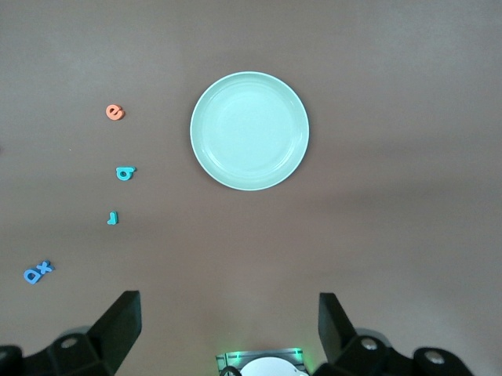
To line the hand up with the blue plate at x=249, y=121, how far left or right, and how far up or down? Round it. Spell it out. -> right by one centimetre / up by thirteen centimetres
